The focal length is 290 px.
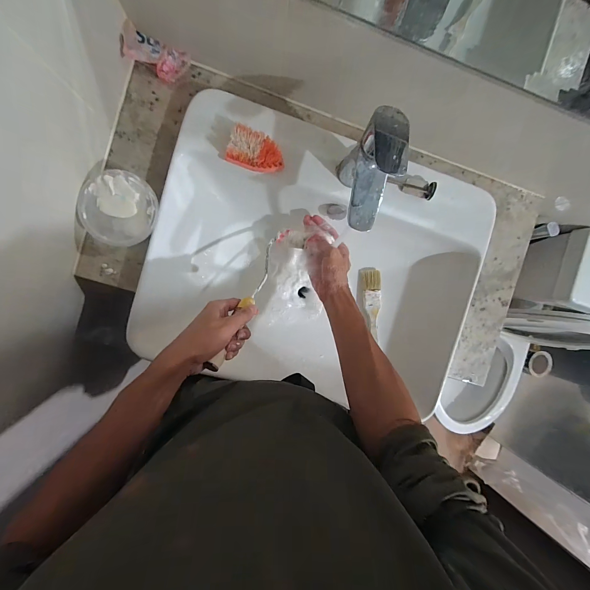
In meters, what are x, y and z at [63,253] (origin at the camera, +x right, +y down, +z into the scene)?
(-0.370, -0.066, 0.466)

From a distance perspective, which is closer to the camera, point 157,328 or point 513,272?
point 157,328

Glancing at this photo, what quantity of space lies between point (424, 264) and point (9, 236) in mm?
674

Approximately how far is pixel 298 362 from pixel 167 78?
0.556 metres

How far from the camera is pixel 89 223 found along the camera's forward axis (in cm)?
46.1

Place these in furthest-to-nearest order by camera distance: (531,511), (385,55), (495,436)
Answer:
(495,436)
(531,511)
(385,55)

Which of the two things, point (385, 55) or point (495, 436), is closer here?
point (385, 55)

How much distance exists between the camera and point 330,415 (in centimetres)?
39.3

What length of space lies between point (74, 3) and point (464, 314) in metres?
0.730

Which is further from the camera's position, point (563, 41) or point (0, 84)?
point (563, 41)

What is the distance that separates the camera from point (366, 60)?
0.481 meters

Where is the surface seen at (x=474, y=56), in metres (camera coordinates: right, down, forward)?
(0.385, -0.512, 0.624)

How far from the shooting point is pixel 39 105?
0.354 m

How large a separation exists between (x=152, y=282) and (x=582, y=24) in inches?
37.31

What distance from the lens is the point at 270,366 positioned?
0.597m

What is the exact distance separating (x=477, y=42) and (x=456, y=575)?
2.899ft

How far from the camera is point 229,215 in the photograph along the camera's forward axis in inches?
22.32

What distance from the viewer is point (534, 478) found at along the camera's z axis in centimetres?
142.5

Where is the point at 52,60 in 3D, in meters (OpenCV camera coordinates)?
(-0.290, -0.280, 0.348)

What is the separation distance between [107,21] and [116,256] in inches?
13.09

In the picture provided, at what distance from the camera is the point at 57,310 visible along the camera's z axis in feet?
1.587

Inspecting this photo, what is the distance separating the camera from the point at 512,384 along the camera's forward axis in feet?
3.711

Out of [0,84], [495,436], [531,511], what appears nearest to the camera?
[0,84]
